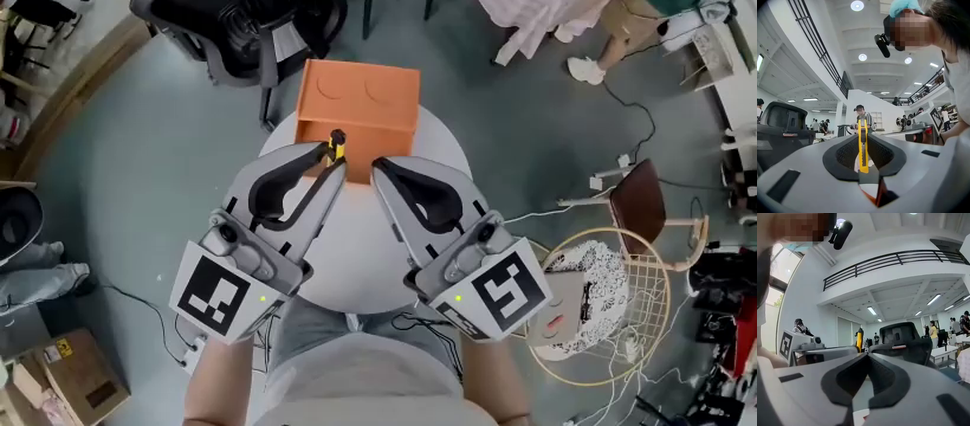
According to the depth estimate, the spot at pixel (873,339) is 4.57 meters from the camera.
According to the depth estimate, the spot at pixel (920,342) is 0.41 meters from the camera.
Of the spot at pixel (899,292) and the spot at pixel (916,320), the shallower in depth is the spot at pixel (899,292).
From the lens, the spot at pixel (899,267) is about 1.60 meters away.
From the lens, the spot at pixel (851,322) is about 4.66 meters away.
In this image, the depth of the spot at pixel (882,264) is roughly 2.04 meters.
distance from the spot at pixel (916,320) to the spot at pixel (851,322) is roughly 4.23 meters
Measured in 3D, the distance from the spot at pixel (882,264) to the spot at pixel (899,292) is 1.22 meters.
